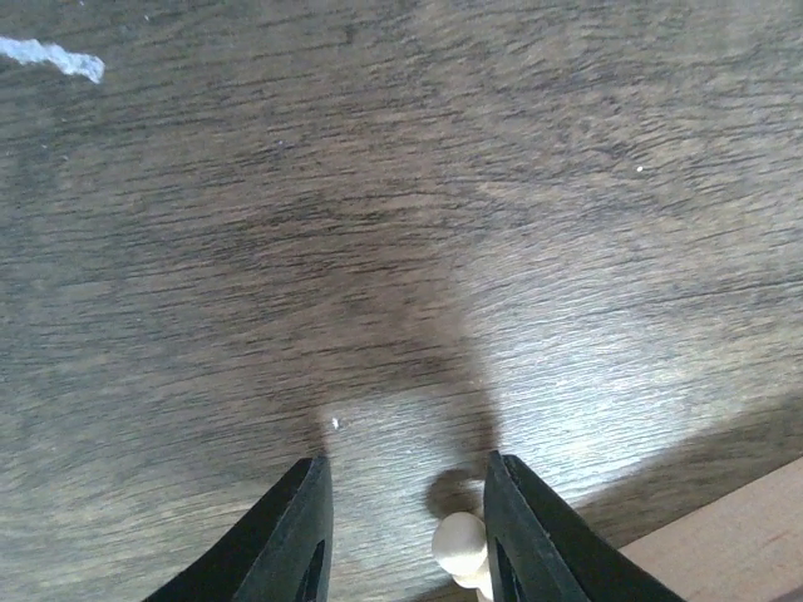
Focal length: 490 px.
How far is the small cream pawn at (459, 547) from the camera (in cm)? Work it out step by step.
Real span ≈ 1.1 cm
Endpoints: (459, 512), (459, 573)
Apparent span = 573 − 512 = 61 px
Distance = focal length × real span ÷ apparent span = 490 × 1.1 ÷ 61 = 8.8 cm
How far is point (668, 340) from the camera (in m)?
0.092
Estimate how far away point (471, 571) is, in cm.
9.4
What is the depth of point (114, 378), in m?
0.086
